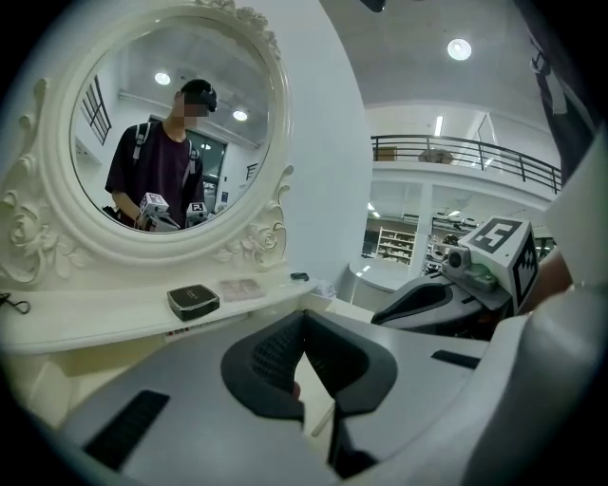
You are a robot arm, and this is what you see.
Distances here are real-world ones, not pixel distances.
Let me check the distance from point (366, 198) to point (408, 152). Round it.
304 centimeters

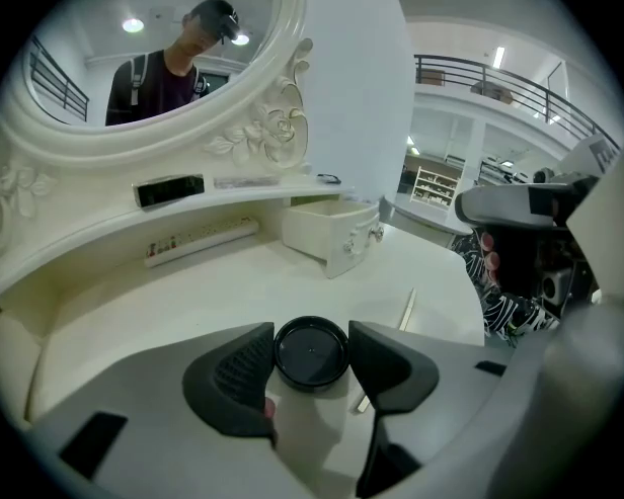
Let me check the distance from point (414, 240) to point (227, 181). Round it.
40 centimeters

